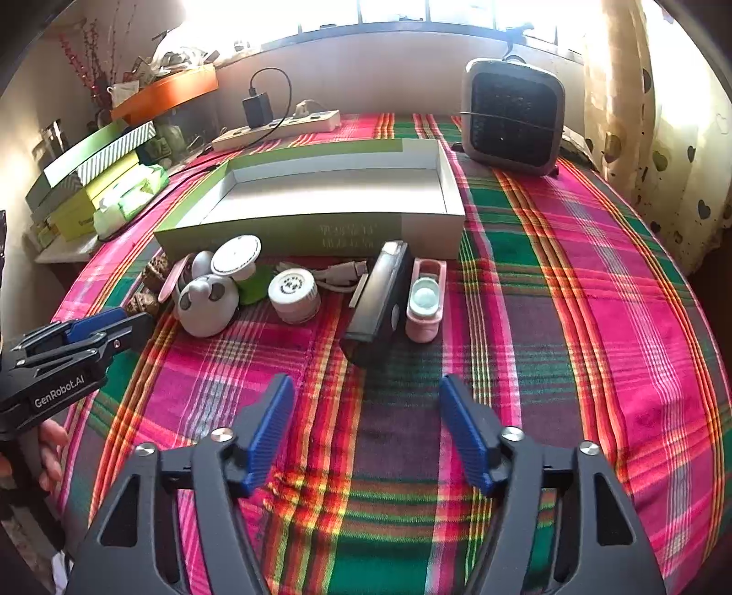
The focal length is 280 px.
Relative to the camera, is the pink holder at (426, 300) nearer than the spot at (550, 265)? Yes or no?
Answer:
yes
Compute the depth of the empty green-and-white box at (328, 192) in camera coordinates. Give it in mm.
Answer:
250
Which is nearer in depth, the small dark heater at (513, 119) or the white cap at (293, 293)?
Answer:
white cap
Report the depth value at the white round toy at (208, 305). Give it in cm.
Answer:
15.1
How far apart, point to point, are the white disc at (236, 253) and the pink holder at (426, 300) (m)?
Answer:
0.112
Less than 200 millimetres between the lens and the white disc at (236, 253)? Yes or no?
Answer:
yes
